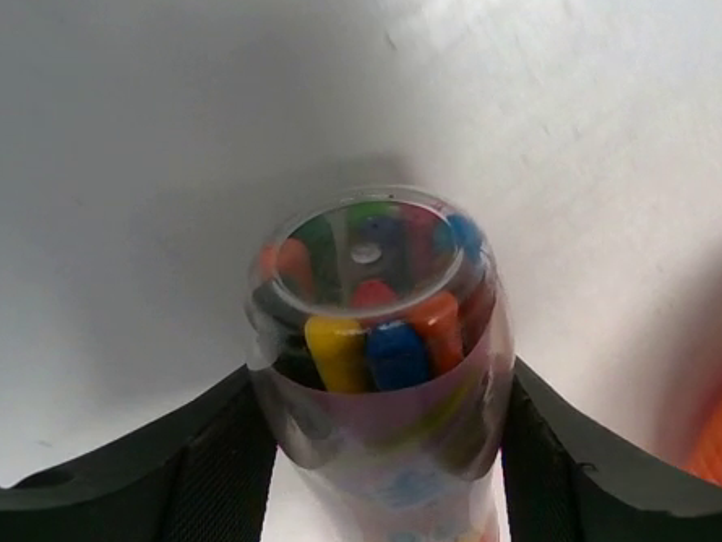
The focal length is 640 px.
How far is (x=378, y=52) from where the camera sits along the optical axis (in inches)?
4.55

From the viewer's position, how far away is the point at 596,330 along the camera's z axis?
16.3cm

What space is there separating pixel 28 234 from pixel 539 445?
100 mm

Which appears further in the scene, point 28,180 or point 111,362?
point 111,362

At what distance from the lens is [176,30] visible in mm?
109

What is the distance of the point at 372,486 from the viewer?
0.117 m

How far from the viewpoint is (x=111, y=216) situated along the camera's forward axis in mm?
125

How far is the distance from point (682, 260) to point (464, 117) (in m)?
0.073

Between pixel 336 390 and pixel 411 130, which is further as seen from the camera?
pixel 411 130

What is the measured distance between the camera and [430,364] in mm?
102

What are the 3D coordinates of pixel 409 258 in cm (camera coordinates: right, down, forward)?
(0.9, -0.2, 10.9)

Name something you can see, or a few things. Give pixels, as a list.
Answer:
- pink-capped clear tube (378, 383)

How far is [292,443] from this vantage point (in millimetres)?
120

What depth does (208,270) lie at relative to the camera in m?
0.135

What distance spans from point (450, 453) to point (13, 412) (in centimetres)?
9.9

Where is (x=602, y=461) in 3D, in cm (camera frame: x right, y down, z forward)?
(3.2, 2.5, 8.1)

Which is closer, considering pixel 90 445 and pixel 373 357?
pixel 373 357

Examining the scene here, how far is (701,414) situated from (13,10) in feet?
0.664
